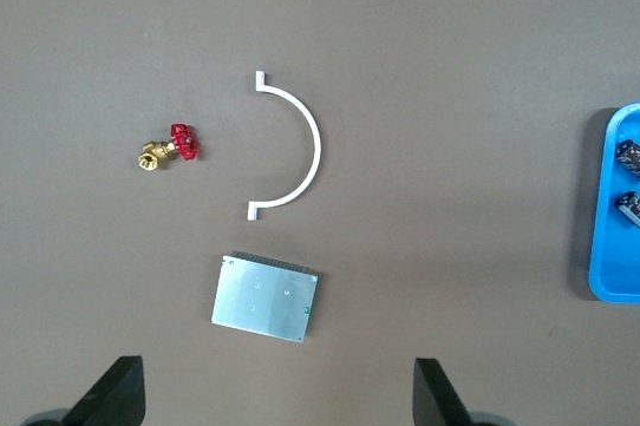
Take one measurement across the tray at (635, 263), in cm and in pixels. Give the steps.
Physical size ~ 25.9 cm
Opposite edges: (635, 104), (635, 302)
Size in pixels = 302 - 104 = 198 px
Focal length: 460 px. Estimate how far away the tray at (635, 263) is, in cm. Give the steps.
Distance = focal length * physical size / size in pixels = 460 * 25.9 / 198 = 60.2 cm
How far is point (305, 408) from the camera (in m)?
0.679
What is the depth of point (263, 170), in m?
0.633
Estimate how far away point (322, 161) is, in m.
0.628
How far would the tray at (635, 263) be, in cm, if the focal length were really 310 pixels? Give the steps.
Distance = focal length * physical size / size in pixels = 310 * 25.9 / 198 = 40.6 cm
